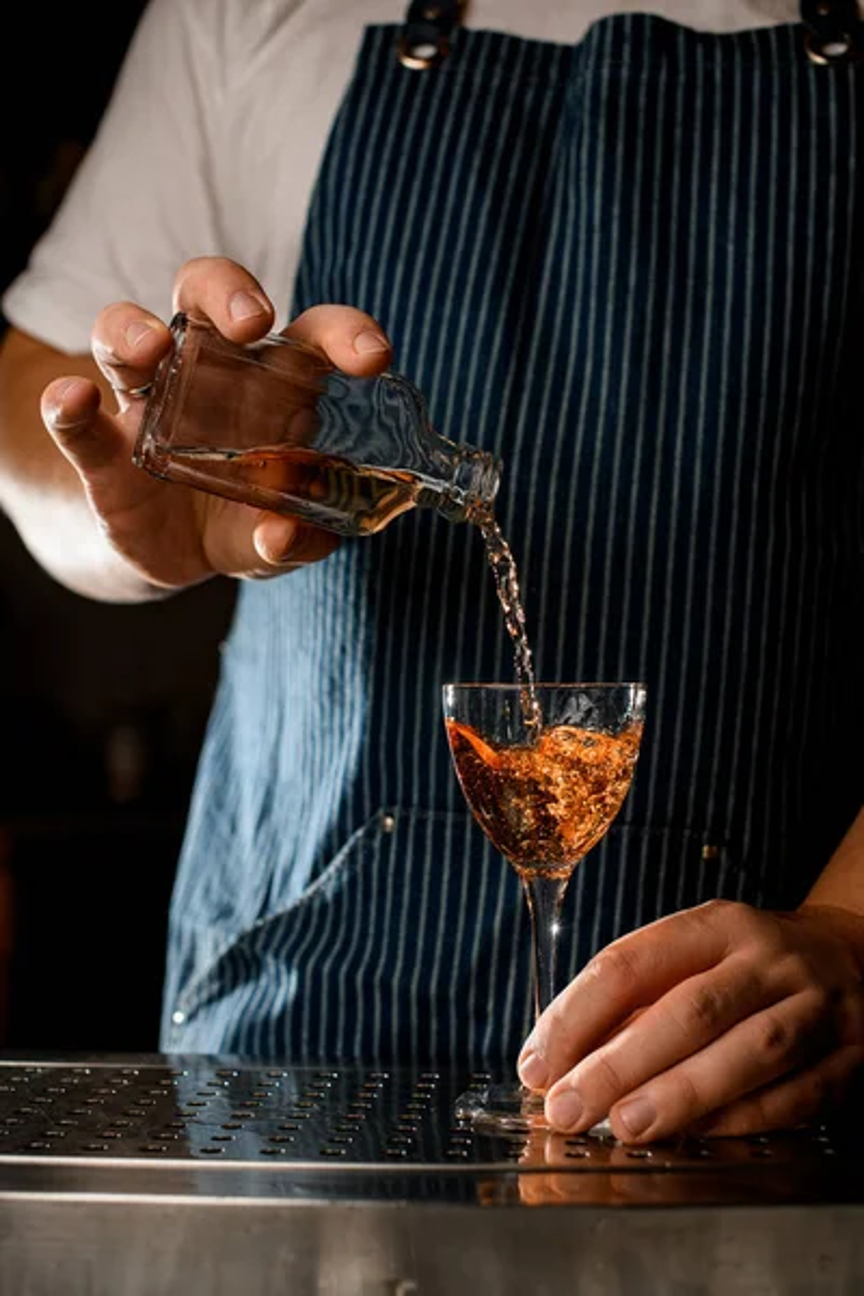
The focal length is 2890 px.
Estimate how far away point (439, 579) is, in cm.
124.2
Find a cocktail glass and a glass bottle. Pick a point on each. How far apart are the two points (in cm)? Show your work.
Cocktail glass: pixel (538, 813), depth ≈ 100.7 cm
Glass bottle: pixel (303, 435), depth ≈ 103.0 cm
Offset in the image plane ≈ 15.7 cm
Depth offset = 103.0 - 100.7 = 2.3 cm
Straight-line distance = sqrt(offset in the image plane^2 + depth offset^2) = sqrt(15.7^2 + 2.3^2) = 15.9 cm
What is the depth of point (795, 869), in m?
1.251
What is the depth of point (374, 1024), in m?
1.203
